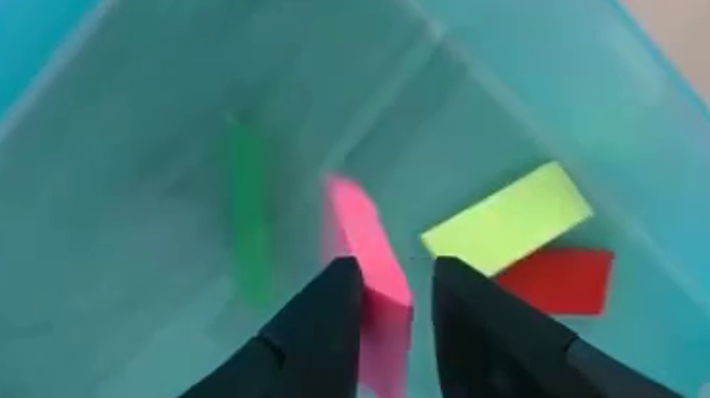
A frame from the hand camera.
Q: If this photo were rotated 90 degrees clockwise, would the red eraser at (557, 281) end up nearer the bottom or top?
(A) bottom
(B) top
A: A
Q: Suppose the wrist-camera picture is spun 180 degrees. Of the green eraser at (249, 208) or the red eraser at (557, 281), which ends up closer to the image's bottom?
(A) the red eraser
(B) the green eraser
A: B
Q: Which horizontal direction in the camera image points from the green eraser at (249, 208) toward the red eraser at (557, 281): right or left?
(A) right
(B) left
A: A
Q: A card covers exactly one half of the image, left or right. Which half must it be if the yellow eraser at (508, 214) is hidden?
(A) left
(B) right
A: B
Q: Would a hand coming straight in from the right edge of the frame pass the yellow eraser at (508, 214)'s horizontal position before reaching the green eraser at (249, 208)'s?
(A) no
(B) yes
A: B
